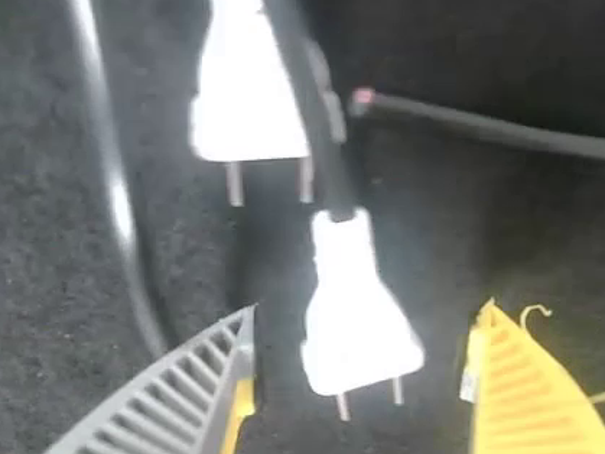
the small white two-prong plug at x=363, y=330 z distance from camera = 122 mm
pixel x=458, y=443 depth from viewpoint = 159 mm
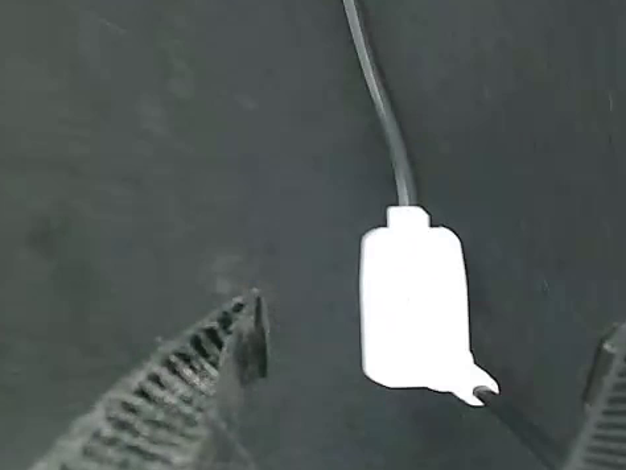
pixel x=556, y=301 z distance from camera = 220 mm
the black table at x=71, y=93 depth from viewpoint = 200 mm
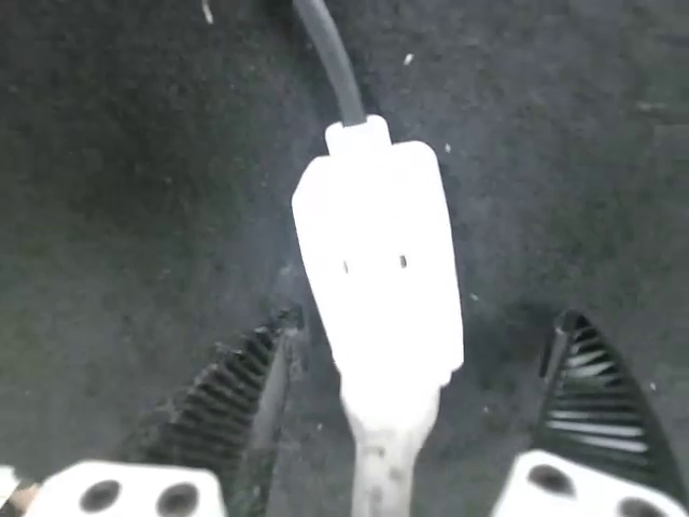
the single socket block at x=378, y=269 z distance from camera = 102 mm
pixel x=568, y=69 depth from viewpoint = 92 mm
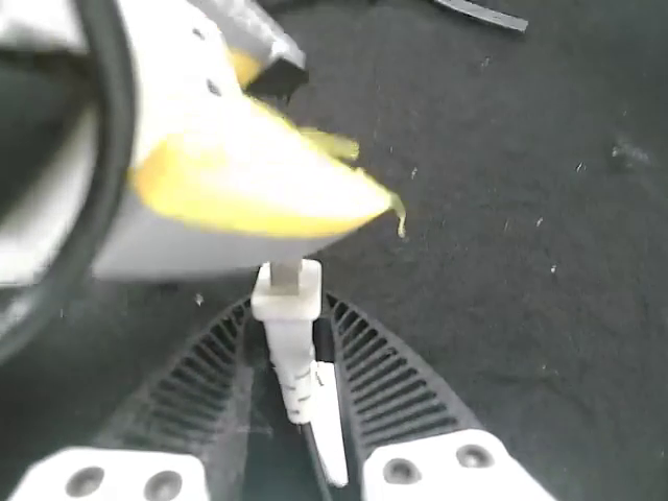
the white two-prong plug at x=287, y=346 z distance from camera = 116 mm
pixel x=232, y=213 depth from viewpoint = 64 mm
